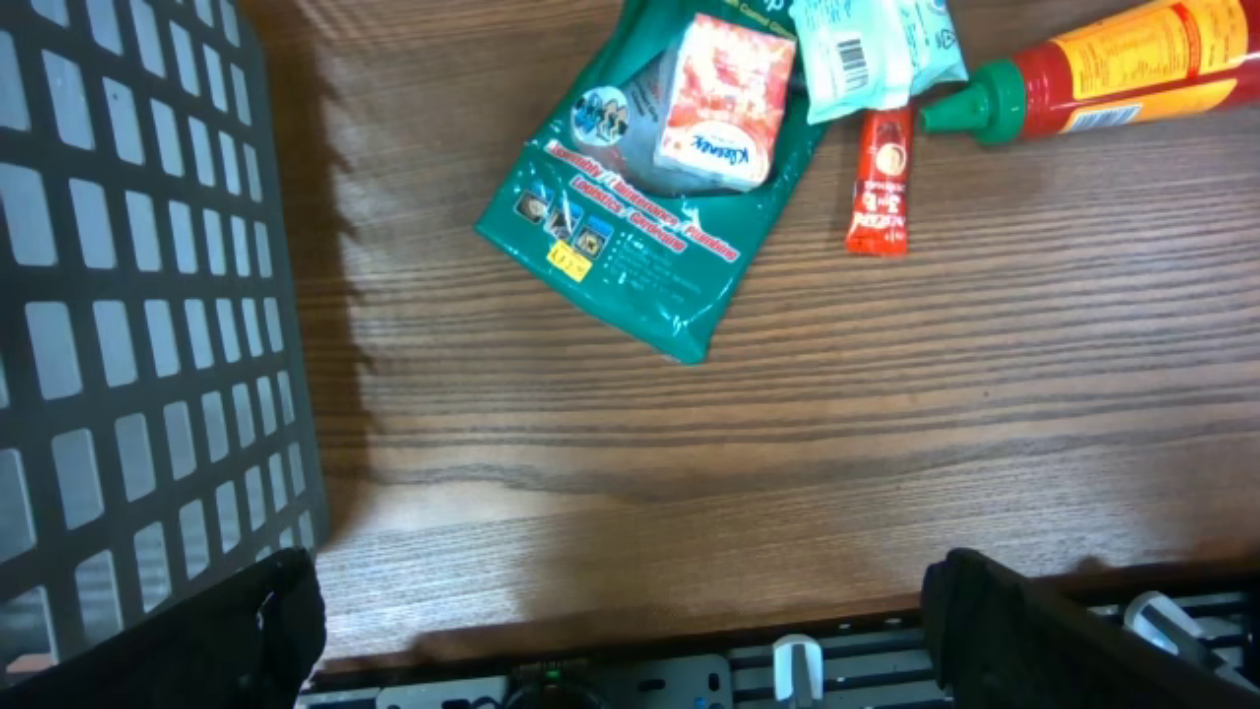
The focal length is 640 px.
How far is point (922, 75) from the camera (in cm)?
31.2
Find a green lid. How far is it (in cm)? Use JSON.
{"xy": [987, 109], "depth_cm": 31.8}
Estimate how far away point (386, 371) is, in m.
0.36
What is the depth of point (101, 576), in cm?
17.8
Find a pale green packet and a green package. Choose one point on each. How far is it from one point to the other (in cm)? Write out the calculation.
Pale green packet: at (881, 52), depth ≈ 31.1 cm
Green package: at (640, 197), depth ≈ 32.9 cm
Difference in the image plane ≈ 13.6 cm
Depth difference = 32.9 - 31.1 = 1.8 cm
Distance = sqrt(difference in the image plane^2 + depth difference^2) = sqrt(13.6^2 + 1.8^2) = 13.7 cm
